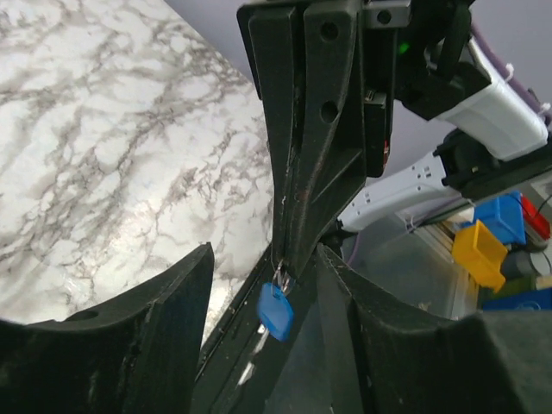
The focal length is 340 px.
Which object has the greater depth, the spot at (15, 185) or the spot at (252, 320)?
The spot at (252, 320).
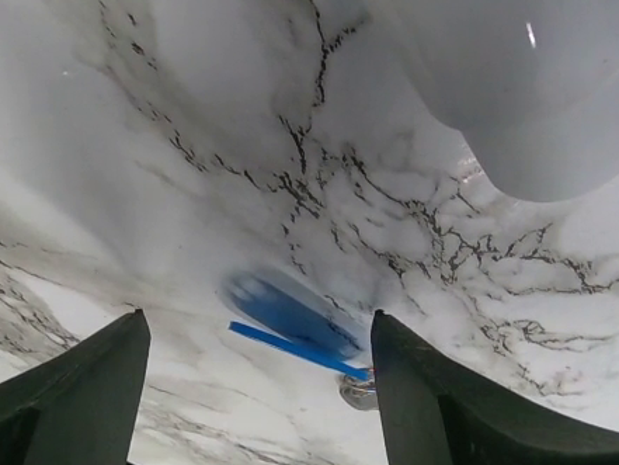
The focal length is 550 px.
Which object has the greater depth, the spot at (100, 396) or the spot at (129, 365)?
The spot at (129, 365).
